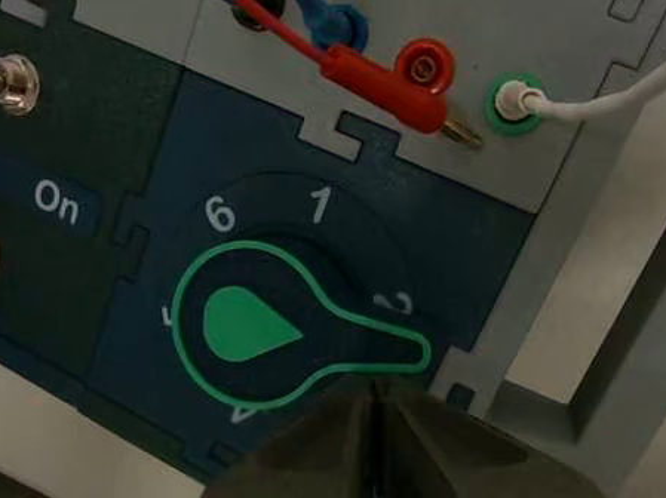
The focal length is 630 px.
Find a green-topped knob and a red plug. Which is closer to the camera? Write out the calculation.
Green-topped knob: pixel (252, 326), depth ≈ 15.0 cm
Red plug: pixel (386, 89), depth ≈ 12.5 cm
Comparison: 12.5 < 15.0
Answer: red plug
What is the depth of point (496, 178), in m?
0.148
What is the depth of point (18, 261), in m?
0.193
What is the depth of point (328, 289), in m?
0.148
